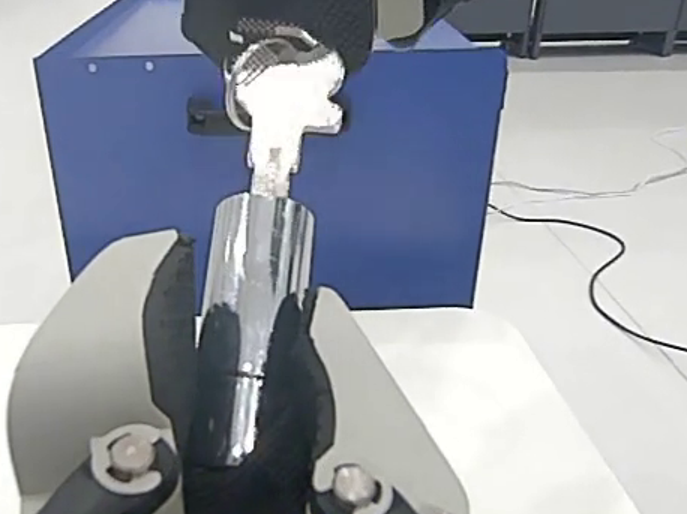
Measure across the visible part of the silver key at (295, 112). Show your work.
True size ~ 2.2 cm
Opposite edges: (230, 112), (339, 112)
Size in the image = 339 - 230 = 109 px
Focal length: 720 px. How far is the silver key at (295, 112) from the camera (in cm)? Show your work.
Distance = focal length * true size / size in the image = 720 * 2.2 / 109 = 14.5 cm
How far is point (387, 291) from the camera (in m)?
0.700
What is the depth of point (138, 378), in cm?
10.1
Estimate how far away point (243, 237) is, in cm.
12.9
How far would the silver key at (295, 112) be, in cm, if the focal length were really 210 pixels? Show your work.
Distance = focal length * true size / size in the image = 210 * 2.2 / 109 = 4.2 cm
